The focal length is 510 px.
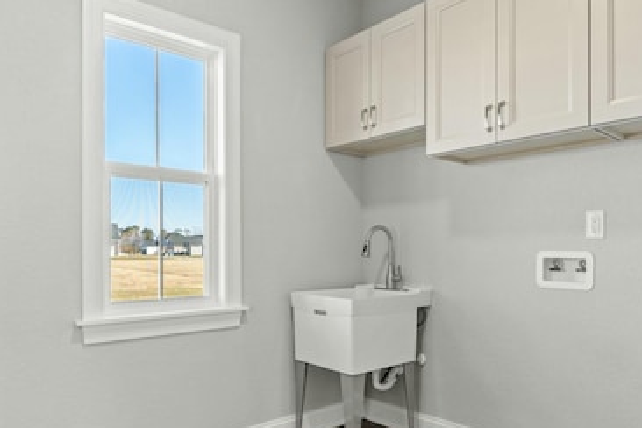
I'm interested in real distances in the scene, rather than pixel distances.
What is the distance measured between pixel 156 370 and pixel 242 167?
1.12m

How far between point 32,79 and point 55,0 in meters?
0.35

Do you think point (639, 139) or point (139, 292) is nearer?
point (639, 139)

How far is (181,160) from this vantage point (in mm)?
2676

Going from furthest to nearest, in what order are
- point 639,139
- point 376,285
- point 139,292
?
point 376,285 > point 139,292 > point 639,139

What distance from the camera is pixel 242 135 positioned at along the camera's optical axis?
2.81 metres

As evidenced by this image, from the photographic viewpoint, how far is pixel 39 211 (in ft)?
7.10

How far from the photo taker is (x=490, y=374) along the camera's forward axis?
2507 mm

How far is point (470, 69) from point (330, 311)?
1.34 meters

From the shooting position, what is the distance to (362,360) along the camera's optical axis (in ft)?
8.08

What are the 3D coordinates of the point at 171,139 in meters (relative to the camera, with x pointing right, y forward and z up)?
(-0.74, 2.66, 0.36)

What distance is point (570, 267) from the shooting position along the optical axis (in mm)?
2215

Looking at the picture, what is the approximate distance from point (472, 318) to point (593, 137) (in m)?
1.06

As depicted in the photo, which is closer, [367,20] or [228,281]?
[228,281]

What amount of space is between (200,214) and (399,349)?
1261 millimetres

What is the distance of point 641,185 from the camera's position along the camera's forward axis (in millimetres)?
2013

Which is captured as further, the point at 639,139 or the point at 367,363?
the point at 367,363

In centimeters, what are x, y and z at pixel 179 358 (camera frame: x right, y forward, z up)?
(-68, 249, -71)

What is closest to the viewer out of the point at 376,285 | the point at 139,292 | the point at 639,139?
the point at 639,139

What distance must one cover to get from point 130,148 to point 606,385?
7.89ft

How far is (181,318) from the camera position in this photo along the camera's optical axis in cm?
248

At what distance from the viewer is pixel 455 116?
240cm

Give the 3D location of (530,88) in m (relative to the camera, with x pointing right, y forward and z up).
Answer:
(0.88, 2.13, 0.52)
